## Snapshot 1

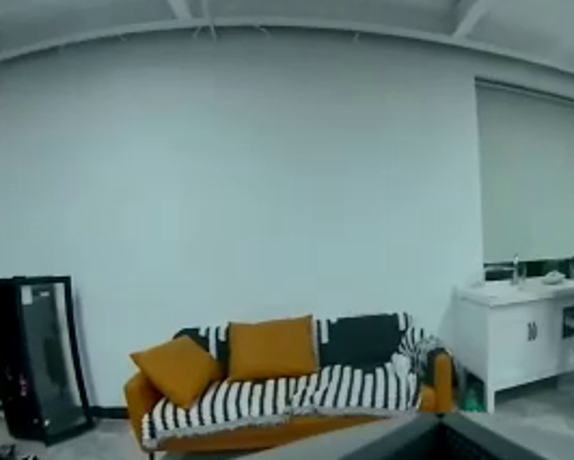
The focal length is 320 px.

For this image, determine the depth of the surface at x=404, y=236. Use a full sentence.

The distance between the lens and the surface at x=404, y=236 is 2.07 m.

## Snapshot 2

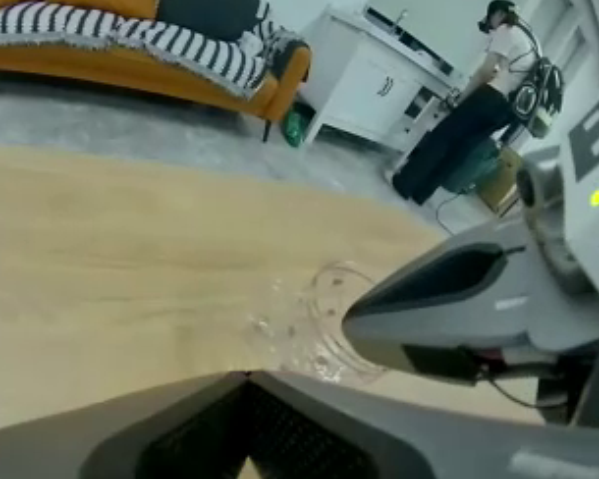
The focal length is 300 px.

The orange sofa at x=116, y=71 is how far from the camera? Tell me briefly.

The orange sofa at x=116, y=71 sits 0.89 m from the camera.

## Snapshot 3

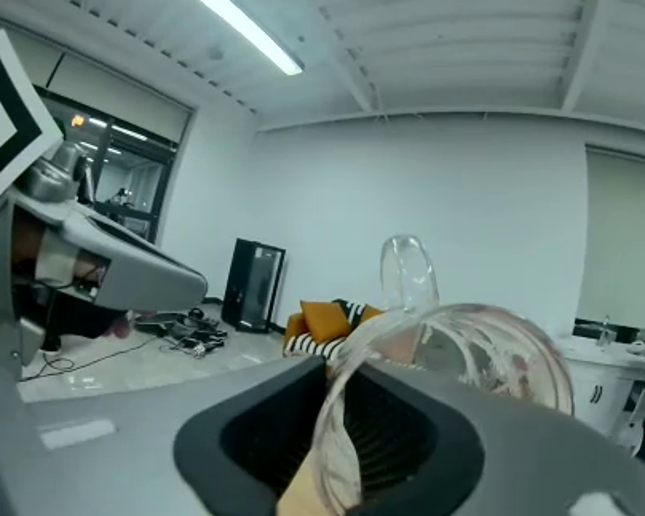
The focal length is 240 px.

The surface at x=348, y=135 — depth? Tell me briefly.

The surface at x=348, y=135 is at a depth of 2.50 m.

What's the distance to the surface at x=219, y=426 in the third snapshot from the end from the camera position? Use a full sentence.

The distance from the camera to the surface at x=219, y=426 in the third snapshot from the end is 1.50 m.

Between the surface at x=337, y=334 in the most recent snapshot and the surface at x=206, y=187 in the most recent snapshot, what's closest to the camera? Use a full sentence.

Between the surface at x=337, y=334 in the most recent snapshot and the surface at x=206, y=187 in the most recent snapshot, the one more in the foreground is the surface at x=337, y=334 in the most recent snapshot.

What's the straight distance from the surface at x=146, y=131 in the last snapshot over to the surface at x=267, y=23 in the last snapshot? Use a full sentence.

distance from the surface at x=146, y=131 in the last snapshot to the surface at x=267, y=23 in the last snapshot is roughly 1.89 m

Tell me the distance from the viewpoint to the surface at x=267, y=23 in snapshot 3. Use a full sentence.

The depth of the surface at x=267, y=23 in snapshot 3 is 1.43 m.

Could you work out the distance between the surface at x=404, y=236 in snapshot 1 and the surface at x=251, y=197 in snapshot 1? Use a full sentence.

A string stretched from the surface at x=404, y=236 in snapshot 1 to the surface at x=251, y=197 in snapshot 1 would measure 1.03 m.

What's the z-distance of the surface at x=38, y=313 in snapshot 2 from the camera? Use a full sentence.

The range from the camera to the surface at x=38, y=313 in snapshot 2 is 0.16 m.

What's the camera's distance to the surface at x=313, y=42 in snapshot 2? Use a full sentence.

The camera is separated from the surface at x=313, y=42 in snapshot 2 by 1.66 m.

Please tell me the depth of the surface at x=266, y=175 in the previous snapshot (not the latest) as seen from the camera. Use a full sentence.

The distance from the camera to the surface at x=266, y=175 in the previous snapshot (not the latest) is 1.30 m.

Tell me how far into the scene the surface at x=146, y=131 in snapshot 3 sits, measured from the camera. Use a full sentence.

The range from the camera to the surface at x=146, y=131 in snapshot 3 is 2.28 m.

